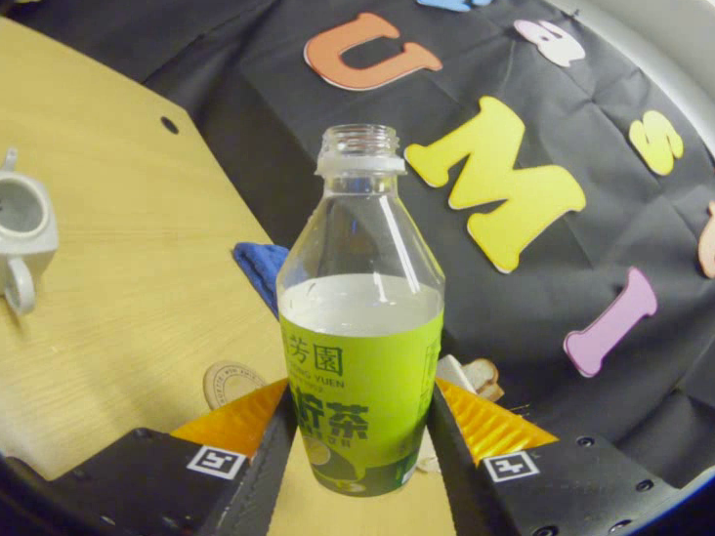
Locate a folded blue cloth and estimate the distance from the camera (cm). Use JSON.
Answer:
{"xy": [257, 263], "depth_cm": 47.8}

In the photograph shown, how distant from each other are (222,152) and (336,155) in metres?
0.757

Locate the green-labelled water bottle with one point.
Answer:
(361,344)

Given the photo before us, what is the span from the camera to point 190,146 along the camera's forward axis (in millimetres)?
623

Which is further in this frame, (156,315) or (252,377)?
(252,377)

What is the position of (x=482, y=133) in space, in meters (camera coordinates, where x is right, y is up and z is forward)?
(0.298, 0.361, 0.642)

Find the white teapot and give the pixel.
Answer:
[11, 223]

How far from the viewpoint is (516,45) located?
0.634 meters

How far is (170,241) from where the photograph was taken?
0.364m

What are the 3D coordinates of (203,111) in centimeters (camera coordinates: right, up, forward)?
(-44.9, 49.5, 71.4)

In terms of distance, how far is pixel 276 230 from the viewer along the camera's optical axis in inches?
26.61

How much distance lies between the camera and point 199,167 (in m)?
0.601

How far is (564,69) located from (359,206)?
3.456 feet

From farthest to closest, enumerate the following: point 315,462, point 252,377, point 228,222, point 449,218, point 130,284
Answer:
1. point 449,218
2. point 228,222
3. point 252,377
4. point 130,284
5. point 315,462

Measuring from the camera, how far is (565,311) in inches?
23.25

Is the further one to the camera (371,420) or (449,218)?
(449,218)

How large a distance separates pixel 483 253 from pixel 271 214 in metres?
0.477

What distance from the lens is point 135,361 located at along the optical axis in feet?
0.650

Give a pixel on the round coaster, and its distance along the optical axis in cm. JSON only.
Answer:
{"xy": [231, 378], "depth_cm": 29.4}

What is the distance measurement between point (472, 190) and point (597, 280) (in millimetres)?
396

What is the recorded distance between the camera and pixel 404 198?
65.1cm
